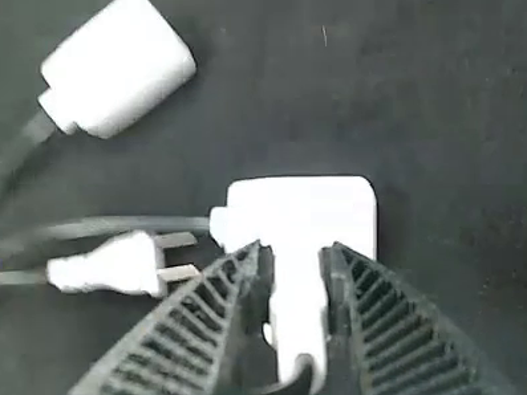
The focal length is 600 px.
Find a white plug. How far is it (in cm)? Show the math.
Position in the image: (124, 61)
Opposite edges: (52, 118), (168, 25)
Apparent size = √((168 − 52)² + (118 − 25)²) = 149 px
True size ≈ 5.7 cm
Depth = focal length × true size / apparent size = 600 × 5.7 / 149 = 23.0 cm
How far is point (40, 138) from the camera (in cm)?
24.3
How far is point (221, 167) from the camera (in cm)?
22.9
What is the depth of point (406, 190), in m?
0.217
